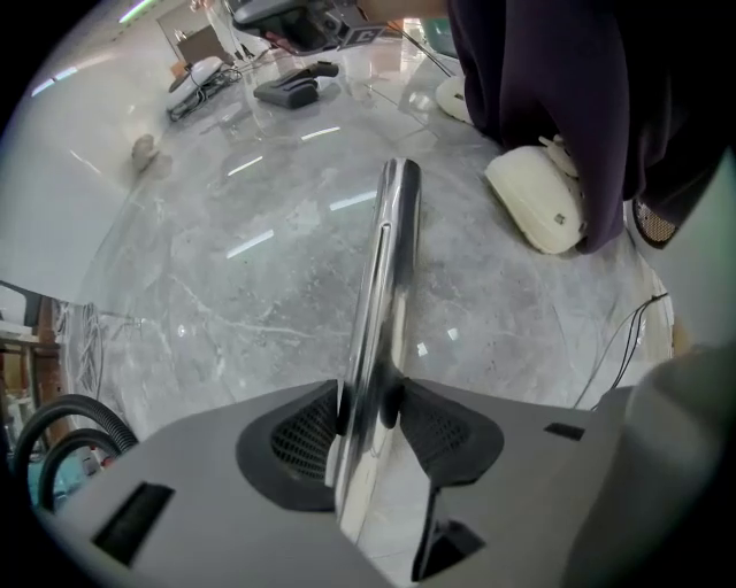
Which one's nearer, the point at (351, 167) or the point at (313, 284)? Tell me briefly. That's the point at (313, 284).
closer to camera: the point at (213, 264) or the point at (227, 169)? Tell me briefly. The point at (213, 264), I think.
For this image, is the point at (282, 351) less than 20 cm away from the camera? Yes
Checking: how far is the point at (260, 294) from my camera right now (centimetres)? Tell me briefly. Somewhere near 14.1 cm.
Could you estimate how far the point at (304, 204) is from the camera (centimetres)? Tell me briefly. Its depth is about 15.9 cm.
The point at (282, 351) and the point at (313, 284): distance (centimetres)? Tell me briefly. Roughly 6.2 cm.
